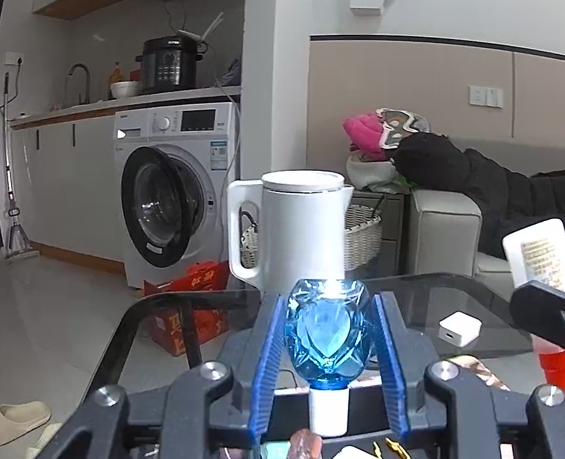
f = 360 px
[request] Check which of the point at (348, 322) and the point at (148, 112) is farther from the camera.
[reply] The point at (148, 112).
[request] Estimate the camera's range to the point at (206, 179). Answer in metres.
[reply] Roughly 1.4 m.
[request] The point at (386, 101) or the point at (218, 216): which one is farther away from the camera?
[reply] The point at (386, 101).
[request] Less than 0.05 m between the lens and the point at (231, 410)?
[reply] No.
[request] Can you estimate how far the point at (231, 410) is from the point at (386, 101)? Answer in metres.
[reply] Roughly 1.7 m.
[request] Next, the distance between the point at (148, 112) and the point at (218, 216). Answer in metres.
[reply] Roughly 0.5 m.
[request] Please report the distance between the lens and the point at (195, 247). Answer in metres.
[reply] Roughly 1.4 m.
